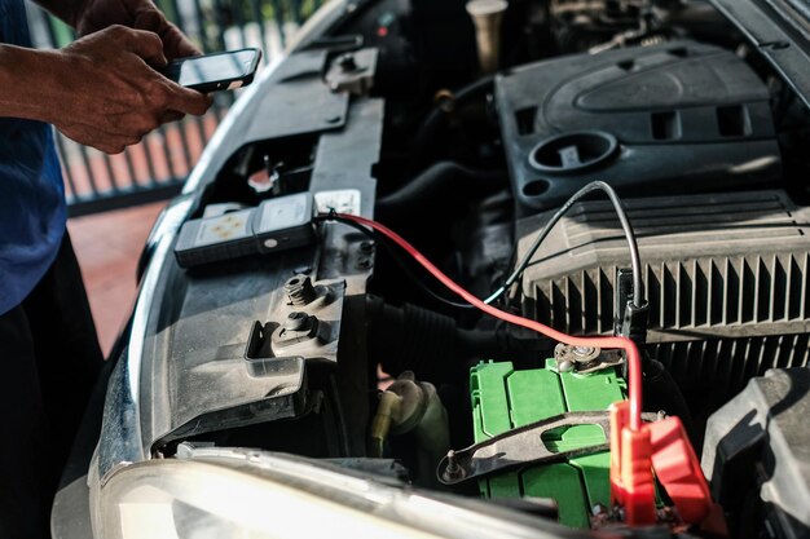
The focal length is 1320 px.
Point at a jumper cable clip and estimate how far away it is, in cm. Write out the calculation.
Position in the image: (660, 460)
Endpoints: (611, 406), (695, 522)
Size in the image = √((695 − 611)² + (522 − 406)²) = 143 px
Actual size ≈ 14.0 cm
Depth = focal length × actual size / size in the image = 1320 × 14.0 / 143 = 129.2 cm
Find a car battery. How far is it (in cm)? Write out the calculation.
Position in the image: (537, 405)
Endpoints: (506, 362), (589, 525)
Size in the image = √((589 − 506)² + (525 − 362)²) = 183 px
Actual size ≈ 21.0 cm
Depth = focal length × actual size / size in the image = 1320 × 21.0 / 183 = 151.5 cm
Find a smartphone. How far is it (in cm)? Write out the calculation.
Position in the image: (215, 70)
Endpoints: (163, 74), (258, 65)
Size in the image = √((258 − 163)² + (74 − 65)²) = 95 px
Actual size ≈ 12.6 cm
Depth = focal length × actual size / size in the image = 1320 × 12.6 / 95 = 175.1 cm
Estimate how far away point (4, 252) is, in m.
1.718
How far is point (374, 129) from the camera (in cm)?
211.5
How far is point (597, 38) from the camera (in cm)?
254.8
